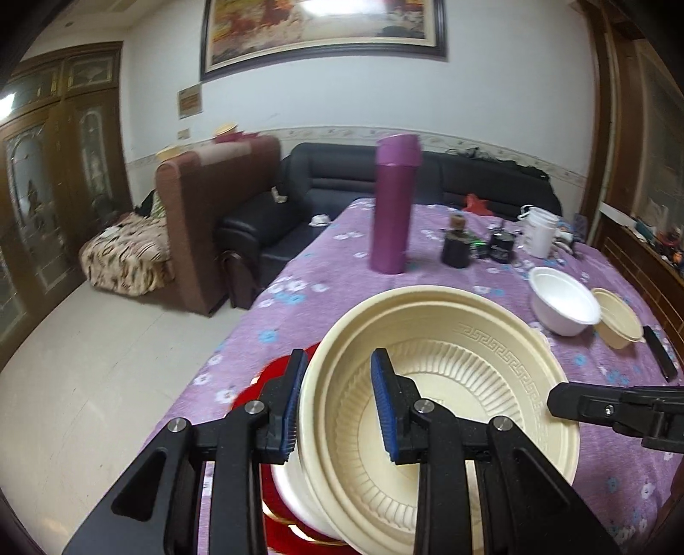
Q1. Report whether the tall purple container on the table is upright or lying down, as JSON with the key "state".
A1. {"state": "upright"}

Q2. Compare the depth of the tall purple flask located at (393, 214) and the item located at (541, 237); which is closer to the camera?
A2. tall purple flask

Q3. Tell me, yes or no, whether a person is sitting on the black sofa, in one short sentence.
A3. No, nobody is sitting on the black sofa.

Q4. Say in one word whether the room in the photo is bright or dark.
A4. Bright

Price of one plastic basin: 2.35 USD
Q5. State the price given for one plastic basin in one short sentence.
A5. One plastic basin costs 2.35 USD.

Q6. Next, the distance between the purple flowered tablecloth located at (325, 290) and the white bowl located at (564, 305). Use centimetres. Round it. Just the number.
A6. 42

